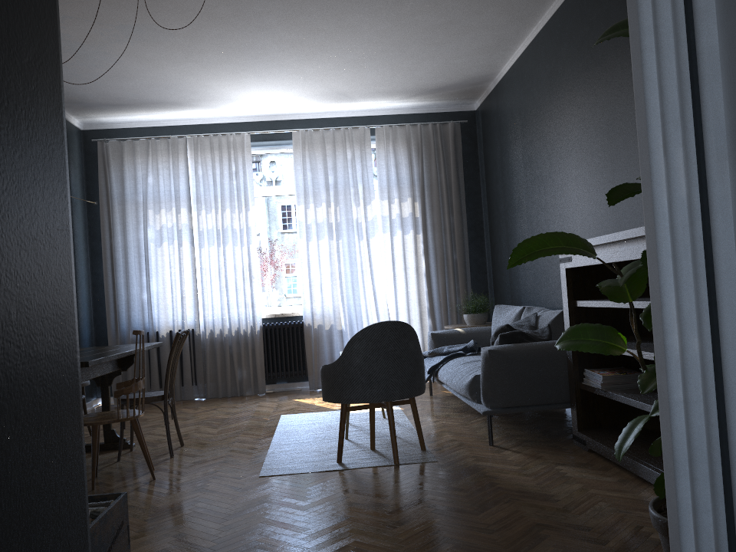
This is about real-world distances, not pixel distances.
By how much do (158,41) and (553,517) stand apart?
4373 mm

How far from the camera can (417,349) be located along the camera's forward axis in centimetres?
395

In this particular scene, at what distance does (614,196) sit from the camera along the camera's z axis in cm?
207

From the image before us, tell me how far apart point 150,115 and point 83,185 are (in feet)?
3.46

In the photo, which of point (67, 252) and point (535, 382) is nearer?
point (67, 252)

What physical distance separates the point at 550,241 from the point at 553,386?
7.31 feet

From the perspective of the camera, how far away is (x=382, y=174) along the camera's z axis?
733 centimetres

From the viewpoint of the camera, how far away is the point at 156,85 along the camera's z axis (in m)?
6.20

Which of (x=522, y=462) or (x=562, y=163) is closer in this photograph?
(x=522, y=462)

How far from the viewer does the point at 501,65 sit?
629cm

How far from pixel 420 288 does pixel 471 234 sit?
0.88m

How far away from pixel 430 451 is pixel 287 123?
14.9ft

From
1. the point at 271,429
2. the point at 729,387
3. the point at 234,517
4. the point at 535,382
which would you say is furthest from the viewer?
the point at 271,429

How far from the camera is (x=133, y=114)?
7059mm

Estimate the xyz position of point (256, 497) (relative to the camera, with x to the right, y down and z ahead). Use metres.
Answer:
(-0.55, 1.10, 3.37)

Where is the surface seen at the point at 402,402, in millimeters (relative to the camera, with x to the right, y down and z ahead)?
(210, 765, 4092)

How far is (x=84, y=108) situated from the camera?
22.1 feet

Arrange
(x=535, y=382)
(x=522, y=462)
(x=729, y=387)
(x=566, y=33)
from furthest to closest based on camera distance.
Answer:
(x=566, y=33)
(x=535, y=382)
(x=522, y=462)
(x=729, y=387)

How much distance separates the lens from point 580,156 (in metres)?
4.70

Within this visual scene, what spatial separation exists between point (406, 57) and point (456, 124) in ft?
5.33

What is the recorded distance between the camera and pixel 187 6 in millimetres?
4625

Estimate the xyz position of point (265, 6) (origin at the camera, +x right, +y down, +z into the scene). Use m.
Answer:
(-0.71, -1.86, 4.71)

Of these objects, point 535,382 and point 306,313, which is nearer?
point 535,382
